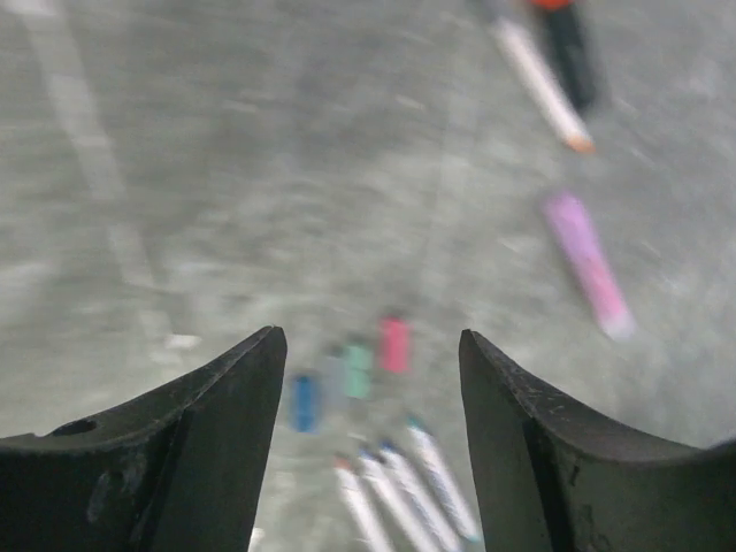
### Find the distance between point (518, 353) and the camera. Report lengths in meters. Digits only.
0.337

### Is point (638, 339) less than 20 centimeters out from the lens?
no

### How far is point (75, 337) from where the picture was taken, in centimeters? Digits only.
24.1

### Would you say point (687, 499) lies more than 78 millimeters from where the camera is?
no

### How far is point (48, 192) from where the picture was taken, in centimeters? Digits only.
22.7

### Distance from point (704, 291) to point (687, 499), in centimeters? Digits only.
43.7

